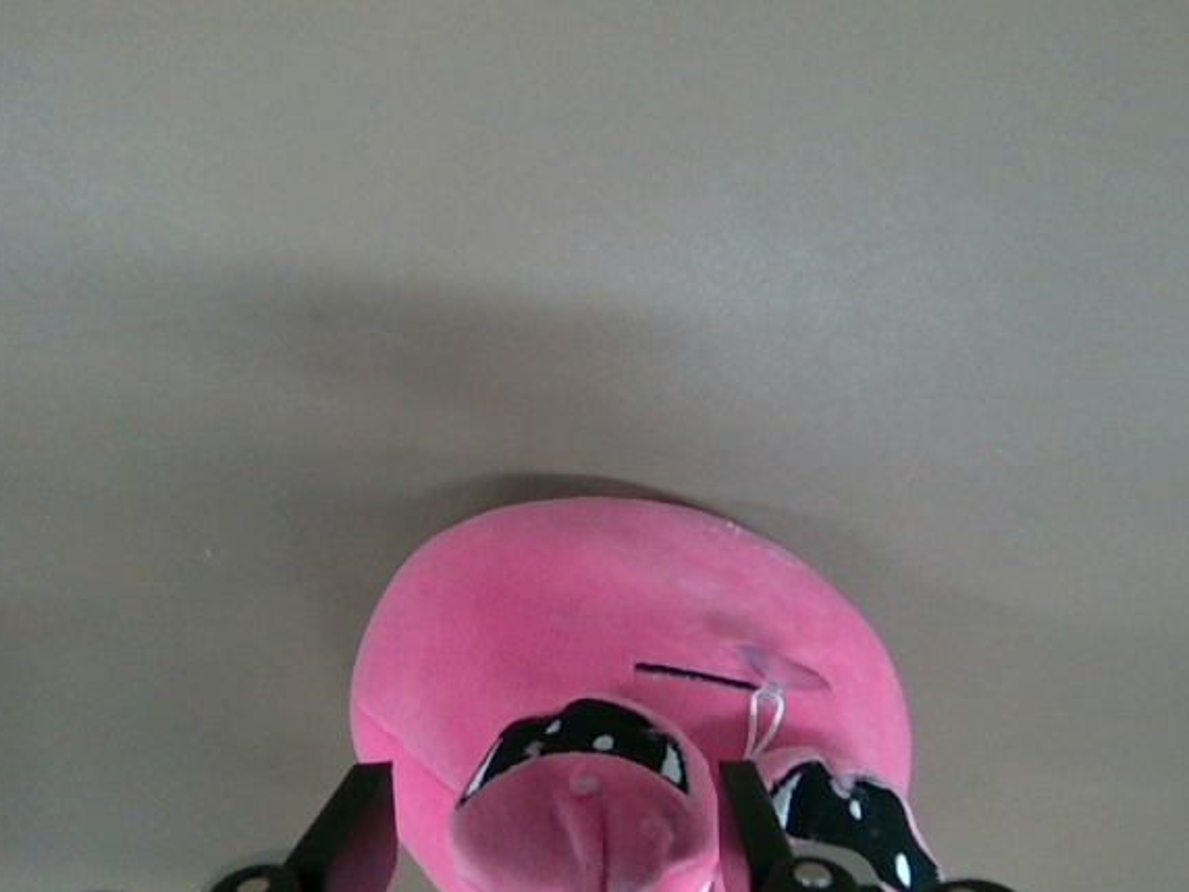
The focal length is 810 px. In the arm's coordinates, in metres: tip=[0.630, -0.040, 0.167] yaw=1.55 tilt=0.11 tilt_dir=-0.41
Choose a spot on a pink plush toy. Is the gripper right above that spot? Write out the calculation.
Pink plush toy: at (568, 660)
Going straight down, the gripper lands at: (555, 795)
Error right in the picture ≈ -0.001 m
Error up in the picture ≈ 0.010 m
Picture right, in the arm's axes = (cos(yaw), sin(yaw)) = (cos(1.55), sin(1.55)) = (0.021, 1.000)
Picture up, in the arm's axes = (-sin(yaw), cos(yaw)) = (-1.000, 0.021)
Move = error right × picture right + error up × picture up = -0.001 × (0.021, 1.000) + 0.010 × (-1.000, 0.021) = (-0.010, -0.001) m
New position = tip + move = (0.630, -0.040) + (-0.010, -0.001) = (0.620, -0.041) m
Distance to move = √((-0.010)² + (-0.001)²) = 0.010 m
Lined up (within 0.02 m)? 0.010 < 0.02, so yes
